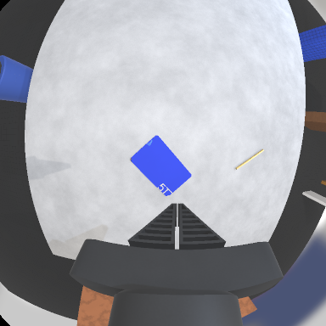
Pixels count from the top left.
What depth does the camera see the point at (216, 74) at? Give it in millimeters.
194 mm or so.
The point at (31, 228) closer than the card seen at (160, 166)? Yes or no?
no
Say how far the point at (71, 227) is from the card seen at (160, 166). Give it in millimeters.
About 210 mm, straight-line.
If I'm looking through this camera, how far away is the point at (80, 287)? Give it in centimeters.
Maybe 126.7 cm.
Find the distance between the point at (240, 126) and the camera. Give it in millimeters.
I'd say 221 mm.
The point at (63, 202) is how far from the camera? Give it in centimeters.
Its depth is about 21.0 cm.
